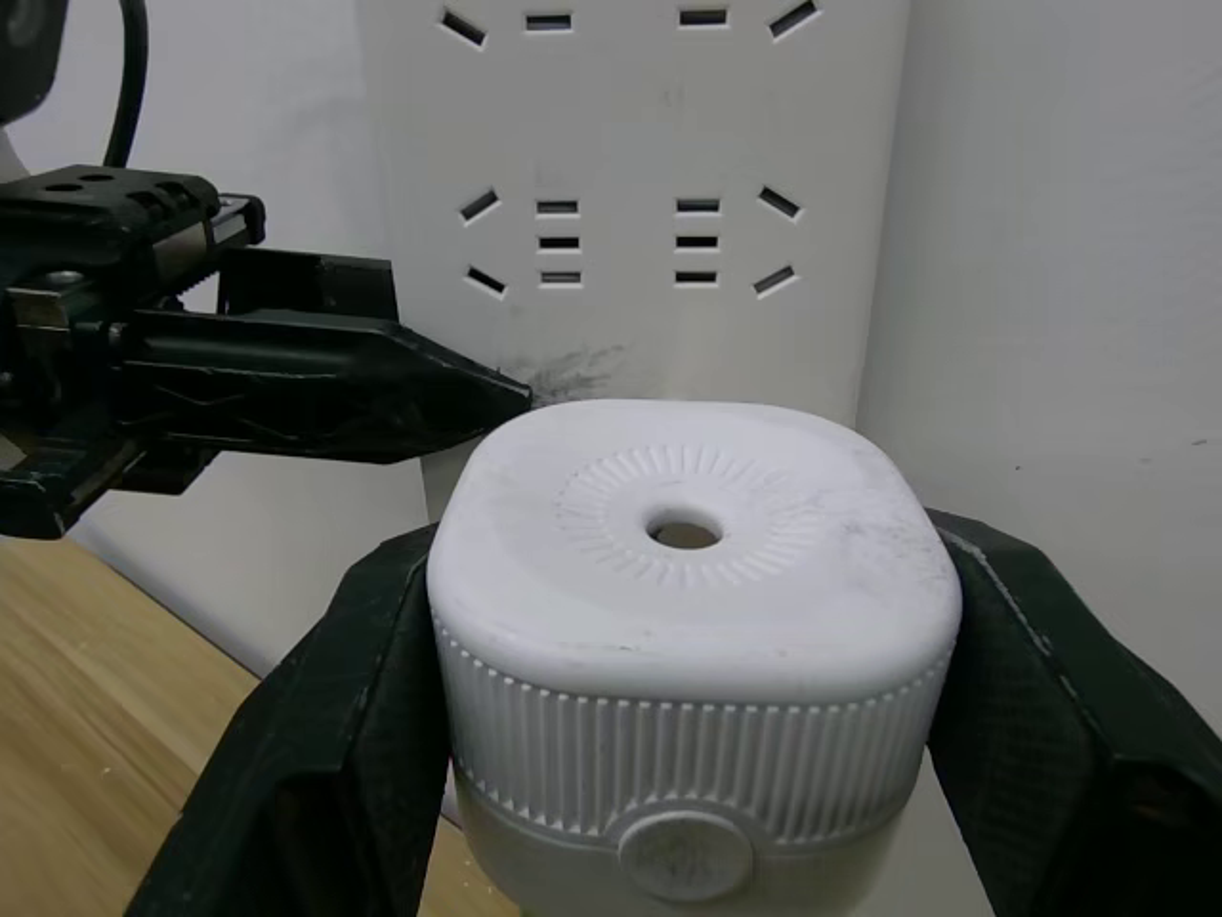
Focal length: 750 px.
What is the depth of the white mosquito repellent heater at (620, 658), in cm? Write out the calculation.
Real size ≈ 4.9 cm
Opposite edges: (440, 658), (949, 658)
Size in pixels = 949 − 440 = 509 px
Distance from the camera = focal length × real size ÷ size in pixels = 750 × 4.9 ÷ 509 = 7.2 cm
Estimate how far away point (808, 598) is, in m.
0.070
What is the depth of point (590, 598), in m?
0.069
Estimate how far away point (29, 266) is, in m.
0.121
